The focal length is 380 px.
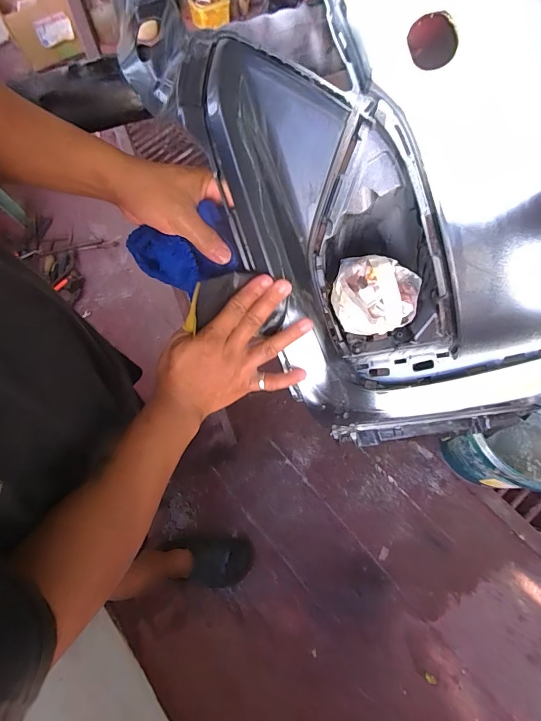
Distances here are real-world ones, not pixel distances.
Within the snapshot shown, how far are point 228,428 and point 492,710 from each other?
1.019 metres

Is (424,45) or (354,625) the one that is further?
(354,625)

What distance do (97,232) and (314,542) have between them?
1493 millimetres

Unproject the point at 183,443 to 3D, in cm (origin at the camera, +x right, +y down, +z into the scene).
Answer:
(-9.2, 8.8, 39.9)

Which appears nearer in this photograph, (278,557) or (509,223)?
(509,223)

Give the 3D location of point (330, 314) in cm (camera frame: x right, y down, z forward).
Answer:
(7.0, -5.4, 46.2)

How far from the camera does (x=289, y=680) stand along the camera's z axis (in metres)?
1.001

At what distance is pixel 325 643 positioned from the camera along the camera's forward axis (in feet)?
3.455

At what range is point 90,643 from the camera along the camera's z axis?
0.878 metres

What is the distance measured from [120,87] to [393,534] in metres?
1.207

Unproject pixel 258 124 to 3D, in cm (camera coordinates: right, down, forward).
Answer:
(-1.2, -22.8, 37.3)

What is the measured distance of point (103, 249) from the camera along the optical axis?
1599mm

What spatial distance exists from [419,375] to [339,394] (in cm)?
12.3

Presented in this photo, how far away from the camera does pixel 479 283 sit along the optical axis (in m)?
0.414

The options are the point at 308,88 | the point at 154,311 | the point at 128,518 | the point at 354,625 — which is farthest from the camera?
the point at 154,311

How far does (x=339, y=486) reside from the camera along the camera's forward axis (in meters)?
1.189

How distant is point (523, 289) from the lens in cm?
41.5

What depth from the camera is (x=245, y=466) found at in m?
1.214

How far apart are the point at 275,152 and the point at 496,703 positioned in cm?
140.0

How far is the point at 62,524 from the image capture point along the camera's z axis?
1.023ft

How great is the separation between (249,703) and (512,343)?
42.36 inches

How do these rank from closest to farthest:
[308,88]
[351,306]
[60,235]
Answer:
[308,88]
[351,306]
[60,235]

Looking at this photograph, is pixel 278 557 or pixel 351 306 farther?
pixel 278 557
